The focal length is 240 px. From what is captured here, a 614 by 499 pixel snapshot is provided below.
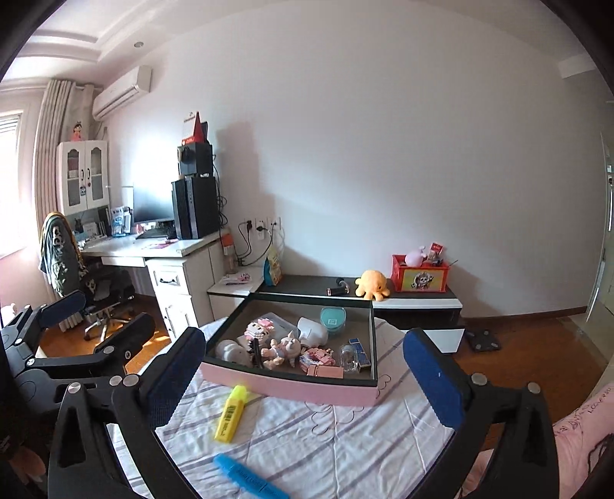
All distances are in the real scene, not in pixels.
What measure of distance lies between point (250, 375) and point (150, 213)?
169.5cm

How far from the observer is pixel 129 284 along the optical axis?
1540mm

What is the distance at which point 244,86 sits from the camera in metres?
1.269

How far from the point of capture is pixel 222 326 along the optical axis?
41.7cm

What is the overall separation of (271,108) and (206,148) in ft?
1.617

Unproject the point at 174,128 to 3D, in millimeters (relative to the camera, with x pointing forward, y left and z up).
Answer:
(1436, 1005, 1052)

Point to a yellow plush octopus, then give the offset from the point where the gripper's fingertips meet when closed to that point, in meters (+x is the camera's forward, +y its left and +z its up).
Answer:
(371, 284), offset (1.105, -0.368, -0.077)

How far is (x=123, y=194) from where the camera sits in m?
1.702

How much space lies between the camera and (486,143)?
1.089 meters

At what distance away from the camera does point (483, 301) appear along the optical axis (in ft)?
4.636

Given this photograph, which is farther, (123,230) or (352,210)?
(123,230)

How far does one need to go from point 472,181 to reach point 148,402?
174.0cm

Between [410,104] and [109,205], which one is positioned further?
[109,205]

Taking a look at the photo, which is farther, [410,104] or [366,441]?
[410,104]

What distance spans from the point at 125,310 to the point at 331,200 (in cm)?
201.6

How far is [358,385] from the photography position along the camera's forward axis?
283 mm

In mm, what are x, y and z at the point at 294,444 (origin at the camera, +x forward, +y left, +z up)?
(240, 11, -234)

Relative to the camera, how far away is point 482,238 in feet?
4.234

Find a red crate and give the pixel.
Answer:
(418,273)
